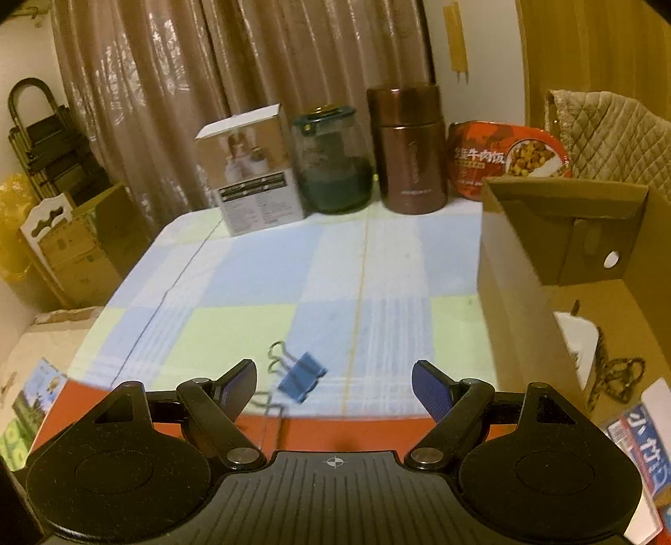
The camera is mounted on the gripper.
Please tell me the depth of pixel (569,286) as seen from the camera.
approx. 28.3 centimeters
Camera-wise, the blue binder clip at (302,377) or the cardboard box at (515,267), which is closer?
the cardboard box
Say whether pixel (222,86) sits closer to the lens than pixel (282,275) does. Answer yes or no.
no
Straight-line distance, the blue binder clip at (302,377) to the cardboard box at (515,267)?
approx. 19.2 centimeters
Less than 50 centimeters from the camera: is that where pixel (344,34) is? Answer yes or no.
no
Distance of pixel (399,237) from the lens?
approx. 41.6 centimeters
